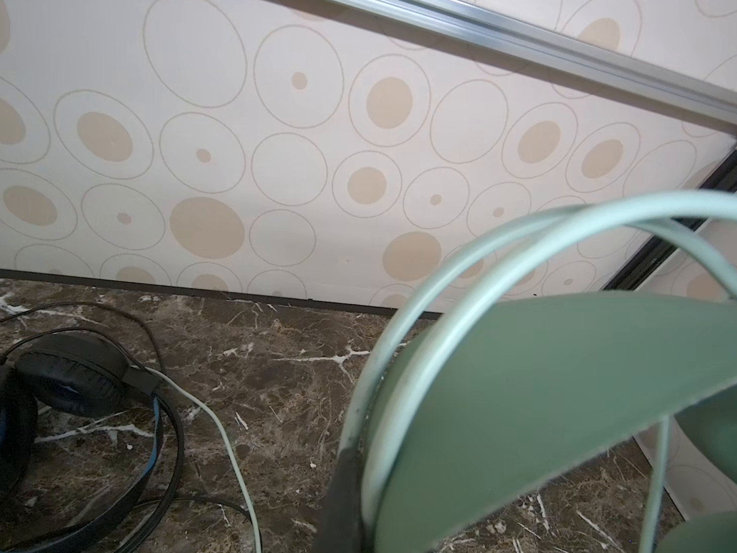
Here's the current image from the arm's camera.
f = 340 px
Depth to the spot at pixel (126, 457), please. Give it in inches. approx. 14.7 inches
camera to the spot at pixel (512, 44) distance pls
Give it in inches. approx. 14.3 inches
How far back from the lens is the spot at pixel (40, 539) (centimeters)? approx. 31.2 centimeters
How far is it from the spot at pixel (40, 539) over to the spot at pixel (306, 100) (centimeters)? approx. 49.5 centimeters
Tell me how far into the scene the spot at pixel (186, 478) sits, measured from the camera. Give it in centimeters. approx. 37.5 centimeters
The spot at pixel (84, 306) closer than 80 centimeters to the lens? yes
